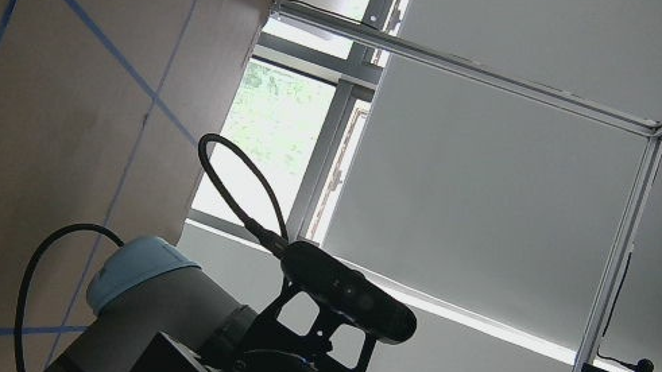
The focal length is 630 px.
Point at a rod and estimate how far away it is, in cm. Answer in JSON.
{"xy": [294, 10], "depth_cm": 139.5}
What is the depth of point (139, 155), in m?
1.031
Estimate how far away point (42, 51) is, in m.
0.687
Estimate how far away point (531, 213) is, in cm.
258.1
